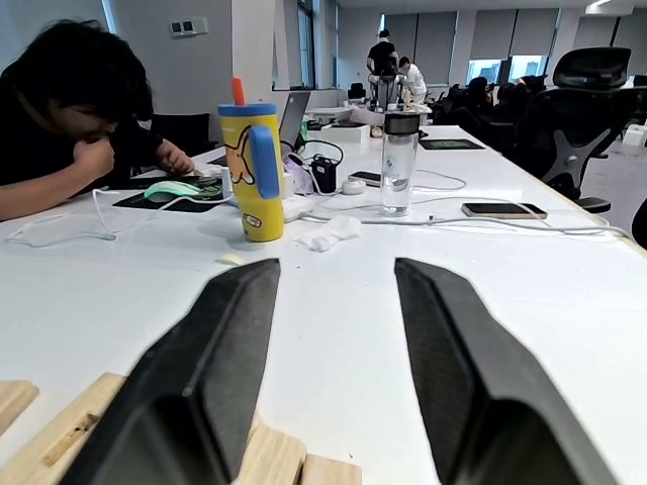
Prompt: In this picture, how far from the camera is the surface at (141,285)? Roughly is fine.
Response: 16 inches.

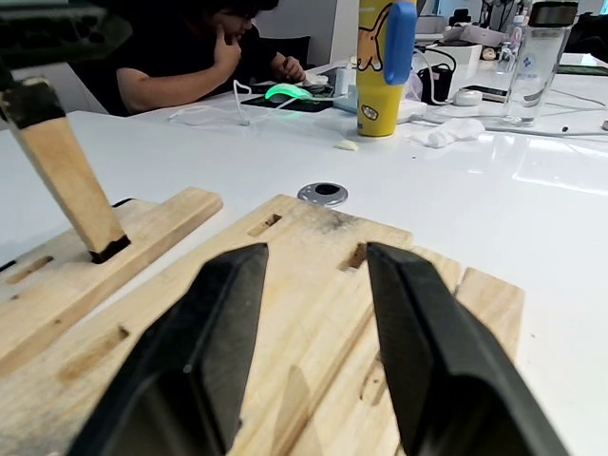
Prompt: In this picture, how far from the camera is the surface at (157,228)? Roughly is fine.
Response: 10 inches.

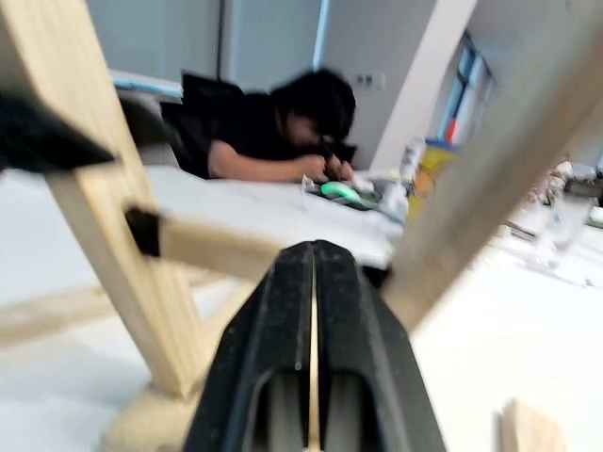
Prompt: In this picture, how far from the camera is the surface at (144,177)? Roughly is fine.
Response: 5 inches.

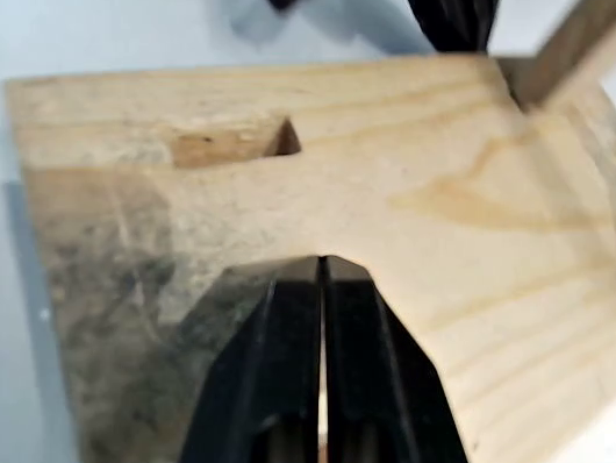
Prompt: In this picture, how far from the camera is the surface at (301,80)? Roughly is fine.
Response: 5 inches.

